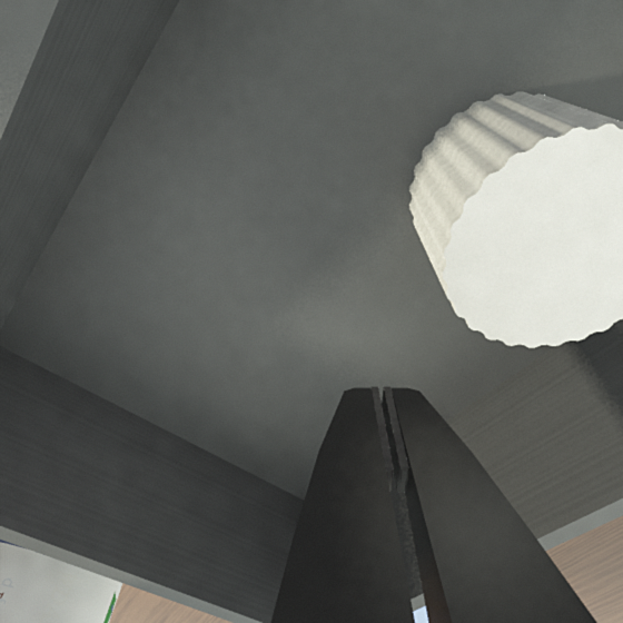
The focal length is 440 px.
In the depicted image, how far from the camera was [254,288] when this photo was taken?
10.5 cm

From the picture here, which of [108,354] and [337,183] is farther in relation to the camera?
[108,354]

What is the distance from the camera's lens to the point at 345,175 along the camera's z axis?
9.0 cm

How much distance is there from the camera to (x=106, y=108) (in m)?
0.075

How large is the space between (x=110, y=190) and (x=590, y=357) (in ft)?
0.373

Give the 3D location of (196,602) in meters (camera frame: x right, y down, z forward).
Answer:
(-0.028, 0.071, 0.108)

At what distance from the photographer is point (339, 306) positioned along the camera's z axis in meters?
0.107

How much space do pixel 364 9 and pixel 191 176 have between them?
0.044 meters

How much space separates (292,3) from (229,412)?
0.099m

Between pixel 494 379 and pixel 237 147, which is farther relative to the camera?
pixel 494 379

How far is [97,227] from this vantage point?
0.318 feet

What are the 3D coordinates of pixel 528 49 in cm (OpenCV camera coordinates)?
(3.8, -4.6, 7.7)

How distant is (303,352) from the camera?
0.115 meters

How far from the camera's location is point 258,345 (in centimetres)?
11.4

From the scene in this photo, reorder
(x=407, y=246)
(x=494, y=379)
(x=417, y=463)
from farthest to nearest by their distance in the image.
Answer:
1. (x=494, y=379)
2. (x=407, y=246)
3. (x=417, y=463)

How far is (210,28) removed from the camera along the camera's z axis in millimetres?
76

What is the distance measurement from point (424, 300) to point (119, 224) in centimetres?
7.2
